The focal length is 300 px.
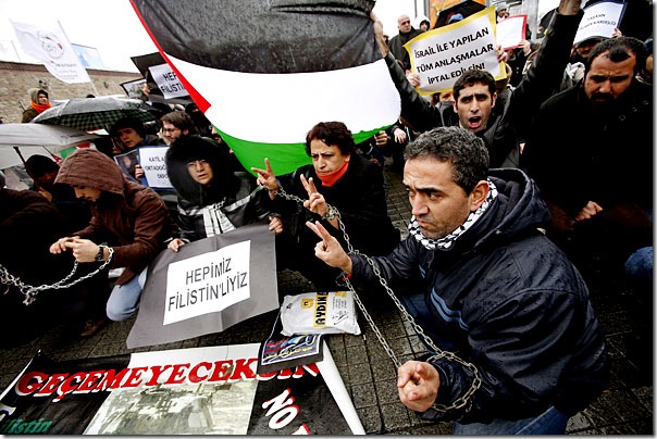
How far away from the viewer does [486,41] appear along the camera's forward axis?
124 inches

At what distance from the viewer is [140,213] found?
3.05 meters

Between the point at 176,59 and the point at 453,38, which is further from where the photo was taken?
the point at 453,38

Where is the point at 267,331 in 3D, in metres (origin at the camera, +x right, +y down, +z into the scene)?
(-0.60, 1.09, 2.95)

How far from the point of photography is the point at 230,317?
242 centimetres

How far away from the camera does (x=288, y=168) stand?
9.85 feet

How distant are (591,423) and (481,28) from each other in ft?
11.3

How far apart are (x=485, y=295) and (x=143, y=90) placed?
331 inches

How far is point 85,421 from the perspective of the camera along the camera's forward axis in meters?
2.27

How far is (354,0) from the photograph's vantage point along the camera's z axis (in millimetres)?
2539

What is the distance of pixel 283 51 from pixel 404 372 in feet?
8.24

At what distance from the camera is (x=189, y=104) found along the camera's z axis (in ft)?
17.7

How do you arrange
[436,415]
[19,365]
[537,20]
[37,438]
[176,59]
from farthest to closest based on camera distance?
[537,20], [19,365], [176,59], [37,438], [436,415]

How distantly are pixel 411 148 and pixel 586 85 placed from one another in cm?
193

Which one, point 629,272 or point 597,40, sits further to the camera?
point 597,40

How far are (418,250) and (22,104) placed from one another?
80.6ft

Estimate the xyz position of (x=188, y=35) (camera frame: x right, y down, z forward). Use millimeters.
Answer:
(-1147, -1513, 2490)

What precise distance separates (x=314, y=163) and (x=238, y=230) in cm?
93

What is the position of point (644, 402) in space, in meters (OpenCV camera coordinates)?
(1.92, 1.11, 1.84)

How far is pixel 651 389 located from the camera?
190 cm

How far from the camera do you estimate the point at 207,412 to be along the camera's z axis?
217 centimetres

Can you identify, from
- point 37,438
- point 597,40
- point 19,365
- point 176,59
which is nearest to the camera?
point 37,438
